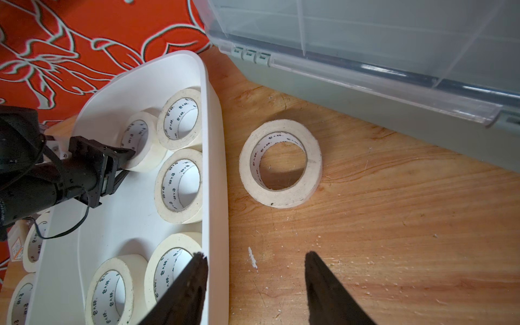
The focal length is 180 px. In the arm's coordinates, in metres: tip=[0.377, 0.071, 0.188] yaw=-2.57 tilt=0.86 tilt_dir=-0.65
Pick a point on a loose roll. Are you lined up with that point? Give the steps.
Loose roll: at (279, 163)
Spot straight below the gripper: (302, 240)
Error right in the image ~ -0.028 m
Error up in the image ~ 0.105 m
Image right, in the arm's axes = (cos(yaw), sin(yaw)) = (cos(-2.57), sin(-2.57)) = (-0.841, -0.541)
Image up, in the arm's axes = (-sin(yaw), cos(yaw)) = (0.541, -0.841)
Move = error right * image right + error up * image up = -0.028 * (-0.841, -0.541) + 0.105 * (0.541, -0.841) = (0.080, -0.073) m
Target = tip + move = (0.377, 0.071) + (0.080, -0.073) = (0.457, -0.002) m
Distance to move = sqrt(0.080**2 + (-0.073)**2) = 0.108 m
Lined up (within 0.02 m)? 0.108 >= 0.02, so no
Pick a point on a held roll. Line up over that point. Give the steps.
Held roll: at (137, 141)
Spot straight below the gripper: (302, 240)
Error right in the image ~ -0.325 m
Error up in the image ~ 0.172 m
Image right, in the arm's axes = (cos(yaw), sin(yaw)) = (cos(-2.57), sin(-2.57)) = (-0.841, -0.541)
Image up, in the arm's axes = (-sin(yaw), cos(yaw)) = (0.541, -0.841)
Move = error right * image right + error up * image up = -0.325 * (-0.841, -0.541) + 0.172 * (0.541, -0.841) = (0.366, 0.031) m
Target = tip + move = (0.377, 0.071) + (0.366, 0.031) = (0.743, 0.102) m
Distance to move = sqrt(0.366**2 + 0.031**2) = 0.367 m
Lined up before the move (within 0.02 m)? 0.367 >= 0.02, so no
